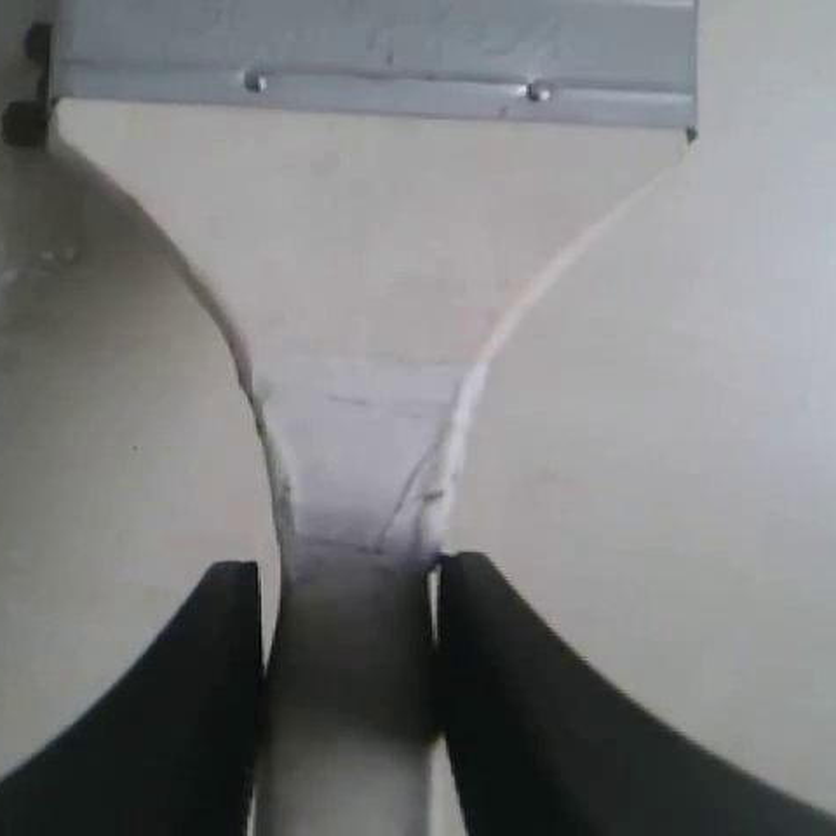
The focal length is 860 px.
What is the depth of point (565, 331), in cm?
17.2
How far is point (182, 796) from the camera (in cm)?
6.7
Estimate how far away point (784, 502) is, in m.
0.194
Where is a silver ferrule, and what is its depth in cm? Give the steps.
Position in the image: (373, 61)
Edge pixels: (54, 65), (695, 65)
Size in the image = 695 - 54 = 641 px
Physical size ~ 7.9 cm
Depth = focal length * physical size / size in the image = 860 * 7.9 / 641 = 10.6 cm
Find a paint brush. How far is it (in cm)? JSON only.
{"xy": [364, 295], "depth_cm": 10.8}
